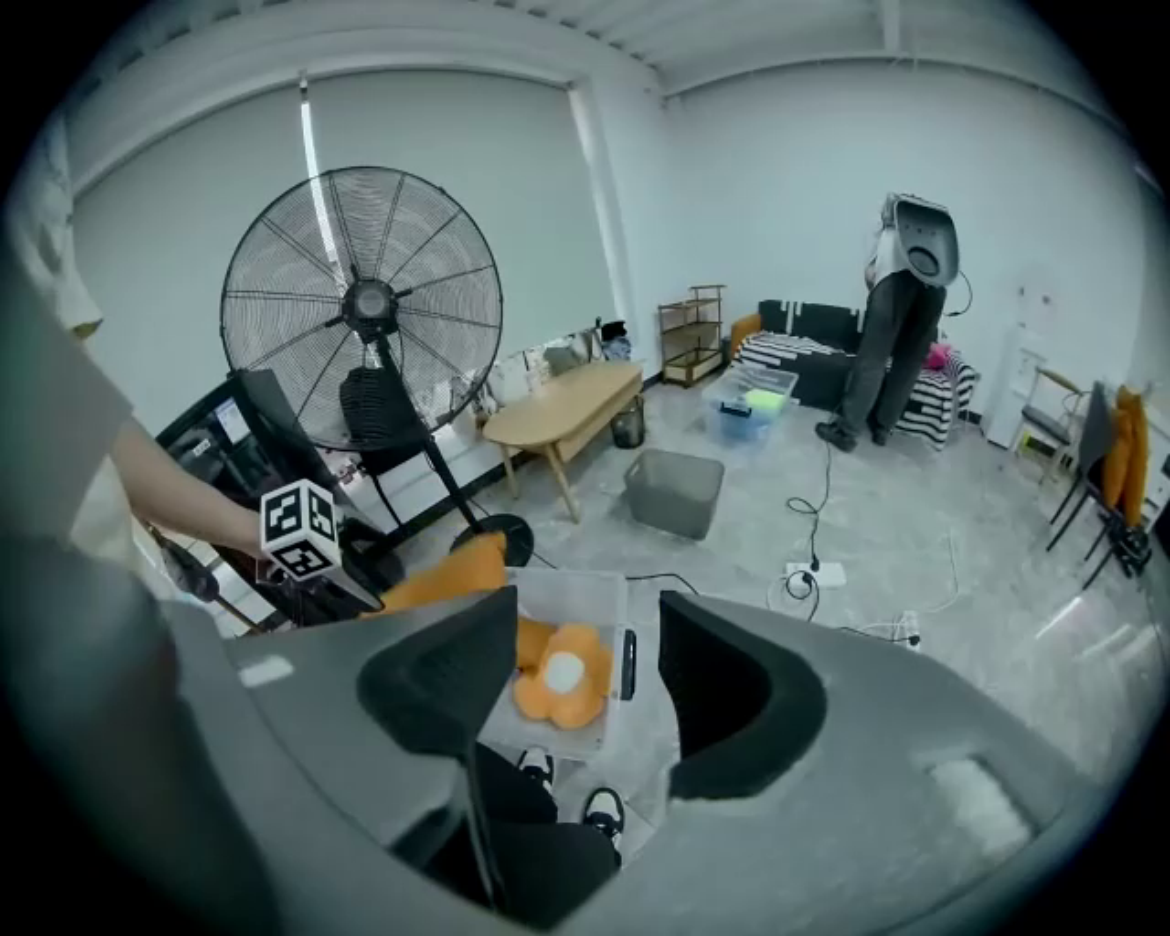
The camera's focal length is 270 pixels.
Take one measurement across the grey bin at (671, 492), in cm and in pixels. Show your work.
Actual span ~ 31.5 cm
Edge pixels: (661, 528), (680, 454)
Span in the image = sqrt((680 - 661)**2 + (528 - 454)**2) = 76 px
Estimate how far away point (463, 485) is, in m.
1.439
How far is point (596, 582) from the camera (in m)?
0.727
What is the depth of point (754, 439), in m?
1.363
